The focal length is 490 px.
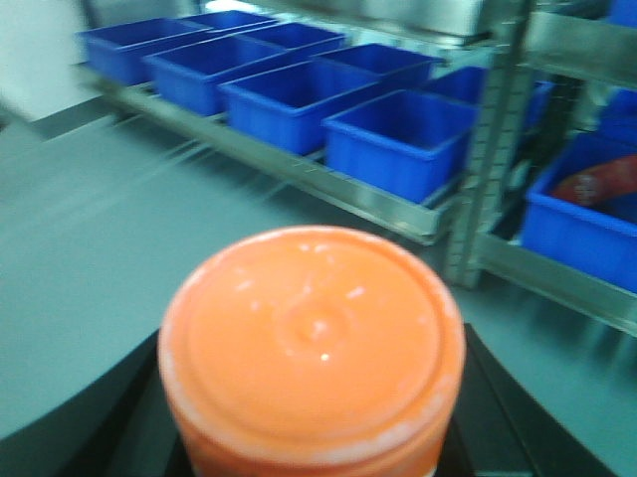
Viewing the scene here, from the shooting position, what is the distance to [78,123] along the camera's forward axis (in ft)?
7.865

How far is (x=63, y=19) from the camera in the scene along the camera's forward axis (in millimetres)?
2008

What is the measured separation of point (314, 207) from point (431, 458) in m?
1.802

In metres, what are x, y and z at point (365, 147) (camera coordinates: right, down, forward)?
(0.156, -0.187, 1.323)

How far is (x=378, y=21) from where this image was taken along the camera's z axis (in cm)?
109.6

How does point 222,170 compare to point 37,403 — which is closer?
point 37,403

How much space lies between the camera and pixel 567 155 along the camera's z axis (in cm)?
136.5

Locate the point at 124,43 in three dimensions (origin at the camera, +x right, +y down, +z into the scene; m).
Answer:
(-0.738, -0.703, 1.999)

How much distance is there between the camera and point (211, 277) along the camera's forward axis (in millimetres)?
103

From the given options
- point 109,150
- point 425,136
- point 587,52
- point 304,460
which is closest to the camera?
point 304,460

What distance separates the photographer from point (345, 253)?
0.105m

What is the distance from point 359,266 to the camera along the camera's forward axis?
10.3 cm

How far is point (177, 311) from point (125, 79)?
1913 mm

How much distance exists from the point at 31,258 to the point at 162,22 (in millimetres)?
1095

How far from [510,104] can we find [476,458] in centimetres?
118.6

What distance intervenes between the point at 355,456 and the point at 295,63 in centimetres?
191.1

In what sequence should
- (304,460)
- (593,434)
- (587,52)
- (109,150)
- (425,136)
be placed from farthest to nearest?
(109,150) > (425,136) > (593,434) > (587,52) > (304,460)

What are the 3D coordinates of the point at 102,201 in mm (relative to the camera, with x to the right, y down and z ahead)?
(-820, -63, 1969)

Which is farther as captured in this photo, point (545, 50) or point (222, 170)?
point (222, 170)

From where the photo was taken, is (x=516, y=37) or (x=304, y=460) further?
(x=516, y=37)

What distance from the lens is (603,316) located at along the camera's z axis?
1163 millimetres

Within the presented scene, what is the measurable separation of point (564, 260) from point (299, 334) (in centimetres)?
125.5

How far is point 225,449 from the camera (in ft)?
0.256
